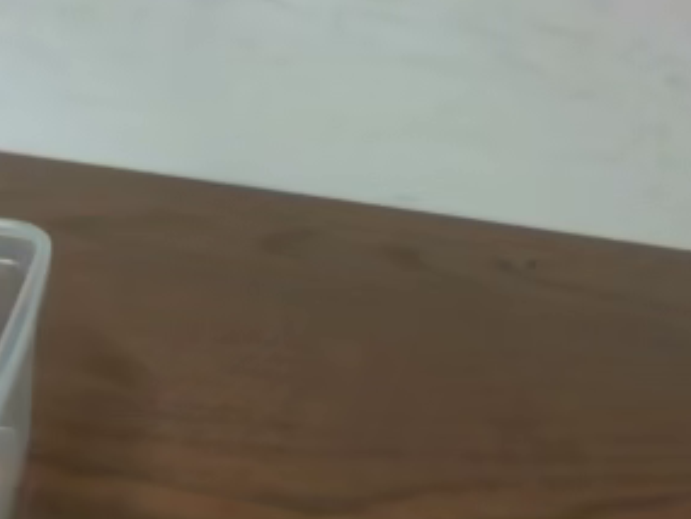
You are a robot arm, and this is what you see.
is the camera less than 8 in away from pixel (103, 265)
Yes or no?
No
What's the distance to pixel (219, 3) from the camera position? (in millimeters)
544 mm
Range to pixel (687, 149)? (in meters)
0.609 m
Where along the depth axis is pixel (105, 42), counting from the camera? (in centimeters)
55.3 cm
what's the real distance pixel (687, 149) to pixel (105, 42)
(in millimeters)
434 mm
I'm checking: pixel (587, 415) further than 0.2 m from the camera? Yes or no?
Yes
